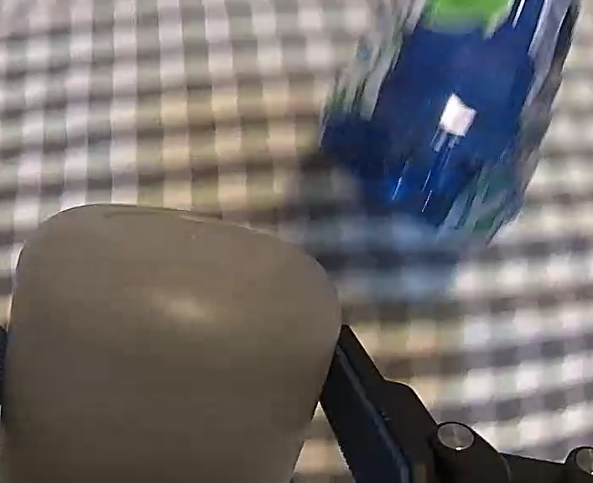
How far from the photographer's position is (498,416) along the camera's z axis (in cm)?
16.7

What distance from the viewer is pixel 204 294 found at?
0.084 m

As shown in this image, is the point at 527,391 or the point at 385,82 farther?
the point at 527,391

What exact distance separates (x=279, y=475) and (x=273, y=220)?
10.2 cm

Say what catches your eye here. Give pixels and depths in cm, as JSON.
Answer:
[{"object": "blue drink bottle", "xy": [457, 74], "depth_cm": 13.0}, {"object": "checked table", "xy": [80, 99], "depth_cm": 19.2}, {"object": "plain grey cup", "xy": [155, 418], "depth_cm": 8.0}]

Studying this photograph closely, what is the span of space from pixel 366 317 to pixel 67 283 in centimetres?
11.3

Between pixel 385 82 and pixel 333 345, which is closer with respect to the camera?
pixel 333 345

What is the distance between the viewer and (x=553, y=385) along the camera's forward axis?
0.170 m

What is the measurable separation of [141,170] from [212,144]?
2.9cm

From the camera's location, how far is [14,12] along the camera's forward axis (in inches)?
7.98

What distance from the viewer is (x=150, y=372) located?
0.262ft

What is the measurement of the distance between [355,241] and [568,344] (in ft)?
0.305

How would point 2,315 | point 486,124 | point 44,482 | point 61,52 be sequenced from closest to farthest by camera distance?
point 44,482 → point 486,124 → point 2,315 → point 61,52

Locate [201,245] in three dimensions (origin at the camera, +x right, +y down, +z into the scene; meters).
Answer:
(-0.016, 0.001, 0.089)

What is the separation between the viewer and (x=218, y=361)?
0.268 feet

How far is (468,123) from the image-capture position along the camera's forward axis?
12.8 cm

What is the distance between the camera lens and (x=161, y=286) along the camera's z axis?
8.3 centimetres

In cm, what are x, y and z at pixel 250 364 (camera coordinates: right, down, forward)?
(-0.7, 2.0, 8.4)
